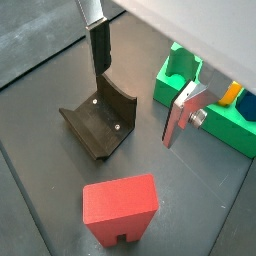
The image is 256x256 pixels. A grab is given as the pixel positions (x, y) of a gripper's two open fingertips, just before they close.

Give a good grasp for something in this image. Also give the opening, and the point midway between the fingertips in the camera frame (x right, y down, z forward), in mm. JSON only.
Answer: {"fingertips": [[78, 197], [163, 227]], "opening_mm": 89, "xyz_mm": [-5, 64, 157]}

